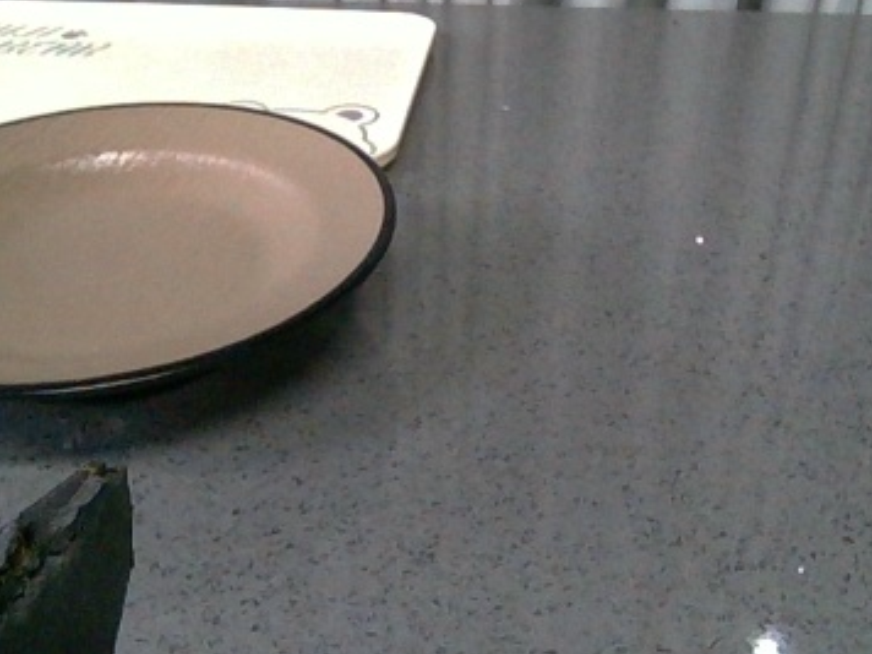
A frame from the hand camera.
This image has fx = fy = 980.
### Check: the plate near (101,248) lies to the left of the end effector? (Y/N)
Y.

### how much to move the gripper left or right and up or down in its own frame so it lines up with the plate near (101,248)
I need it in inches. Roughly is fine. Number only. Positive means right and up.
-6, -5

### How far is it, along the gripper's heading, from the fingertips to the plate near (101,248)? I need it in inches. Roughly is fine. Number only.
11

